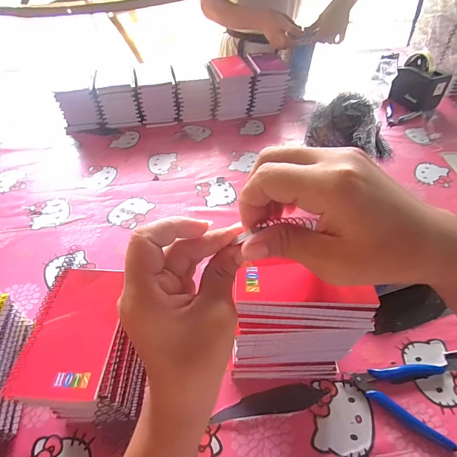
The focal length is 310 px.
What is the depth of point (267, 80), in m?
0.803
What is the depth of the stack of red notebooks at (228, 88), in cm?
84.0
